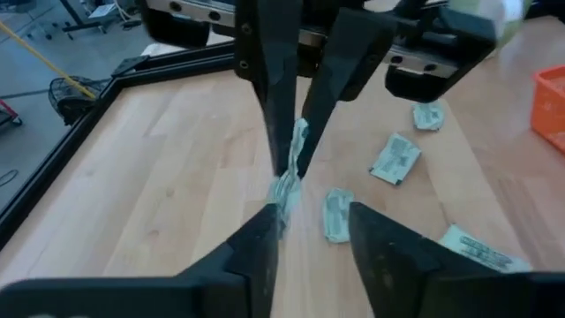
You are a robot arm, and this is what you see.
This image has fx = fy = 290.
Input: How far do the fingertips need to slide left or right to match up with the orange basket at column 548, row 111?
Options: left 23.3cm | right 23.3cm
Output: right 23.3cm
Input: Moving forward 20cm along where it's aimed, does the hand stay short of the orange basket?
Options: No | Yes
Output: No
